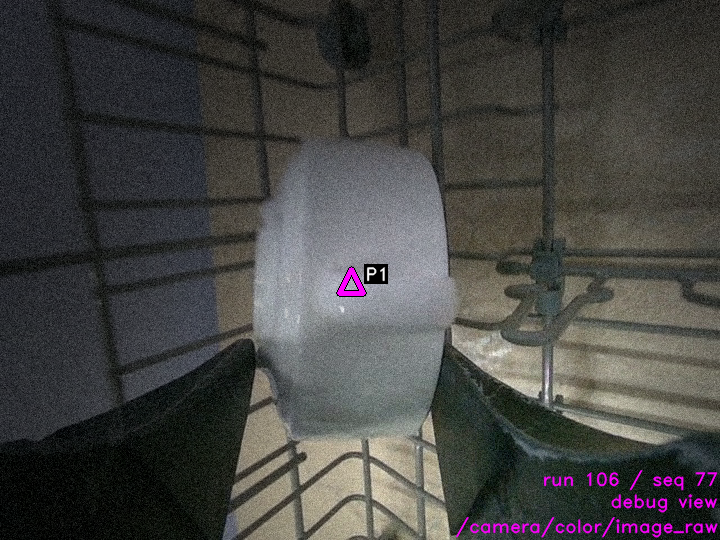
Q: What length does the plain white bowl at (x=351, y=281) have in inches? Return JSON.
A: {"estimate_in": 3.6}
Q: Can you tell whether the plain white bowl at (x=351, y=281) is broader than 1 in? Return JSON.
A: {"estimate": true}
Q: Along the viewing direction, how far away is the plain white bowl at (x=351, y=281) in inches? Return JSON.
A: {"estimate_in": 4.3}
